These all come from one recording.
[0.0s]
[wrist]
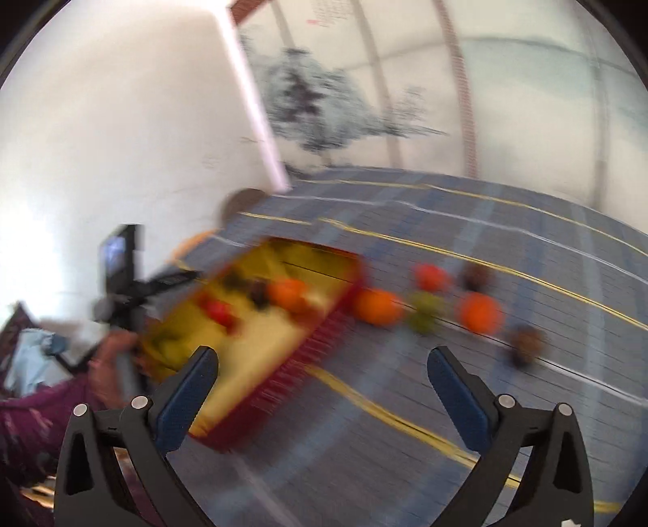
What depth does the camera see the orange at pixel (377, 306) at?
About 233 mm from the camera.
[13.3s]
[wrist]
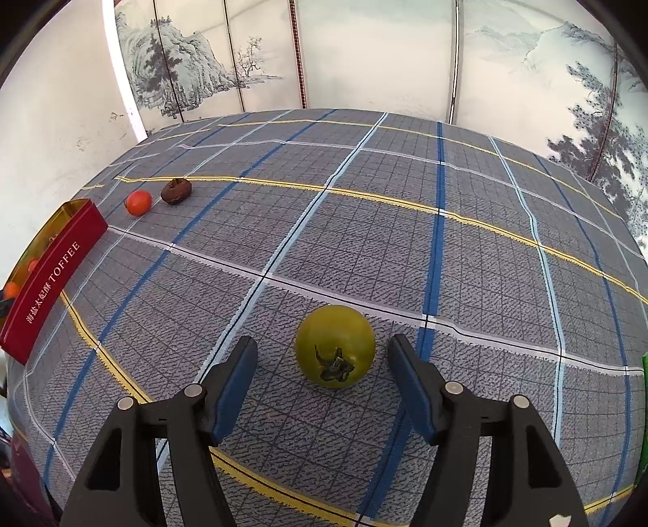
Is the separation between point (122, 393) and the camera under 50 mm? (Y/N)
N
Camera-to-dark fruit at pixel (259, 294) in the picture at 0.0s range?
It's about 314 mm away.
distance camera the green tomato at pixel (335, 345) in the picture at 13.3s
Its depth is about 98 mm.
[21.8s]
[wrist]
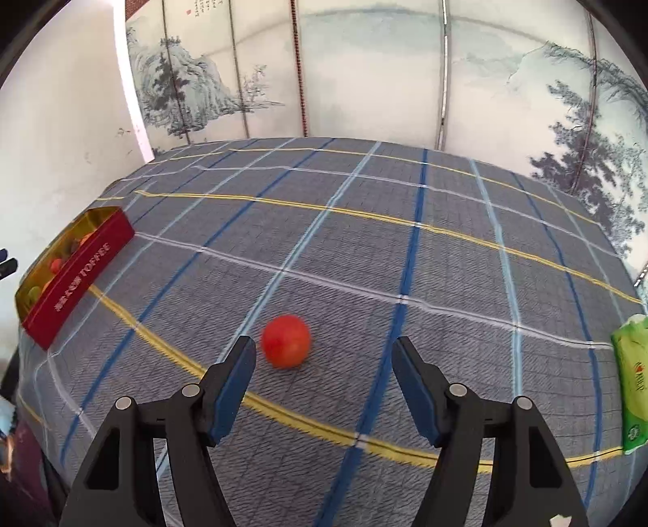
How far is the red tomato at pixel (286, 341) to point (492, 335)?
153 mm
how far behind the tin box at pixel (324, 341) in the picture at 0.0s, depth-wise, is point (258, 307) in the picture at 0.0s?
90 mm, approximately.
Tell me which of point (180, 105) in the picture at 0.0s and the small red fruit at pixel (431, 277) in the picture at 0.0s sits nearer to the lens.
The small red fruit at pixel (431, 277) in the picture at 0.0s sits closer.
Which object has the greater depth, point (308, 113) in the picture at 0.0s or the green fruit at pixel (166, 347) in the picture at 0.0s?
I think point (308, 113) in the picture at 0.0s.
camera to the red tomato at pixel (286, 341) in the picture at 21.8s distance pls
Roughly 144 mm from the viewpoint.
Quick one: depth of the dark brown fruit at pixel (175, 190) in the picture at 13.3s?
The camera is 232 mm from the dark brown fruit at pixel (175, 190) in the picture at 13.3s.
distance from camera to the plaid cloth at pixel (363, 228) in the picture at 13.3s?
186 mm, roughly.
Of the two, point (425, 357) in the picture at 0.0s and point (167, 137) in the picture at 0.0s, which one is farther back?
Farther: point (167, 137) in the picture at 0.0s
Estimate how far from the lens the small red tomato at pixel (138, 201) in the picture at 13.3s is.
The small red tomato at pixel (138, 201) in the picture at 13.3s sits about 225 mm away.
